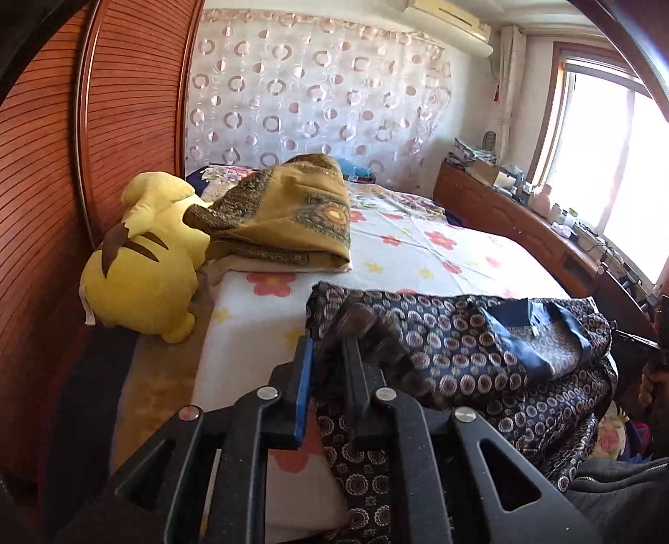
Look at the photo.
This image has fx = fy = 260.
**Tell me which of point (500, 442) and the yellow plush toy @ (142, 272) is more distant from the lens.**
the yellow plush toy @ (142, 272)

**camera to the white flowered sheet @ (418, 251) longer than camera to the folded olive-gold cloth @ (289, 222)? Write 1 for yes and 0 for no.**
1

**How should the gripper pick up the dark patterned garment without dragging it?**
Pinch a thick fold and lift slowly

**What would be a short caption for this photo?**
Robot gripper handling clothes on a bed

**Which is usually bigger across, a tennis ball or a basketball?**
A basketball

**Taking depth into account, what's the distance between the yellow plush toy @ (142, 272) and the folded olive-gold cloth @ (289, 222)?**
about 27.2 centimeters

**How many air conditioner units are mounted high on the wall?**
One

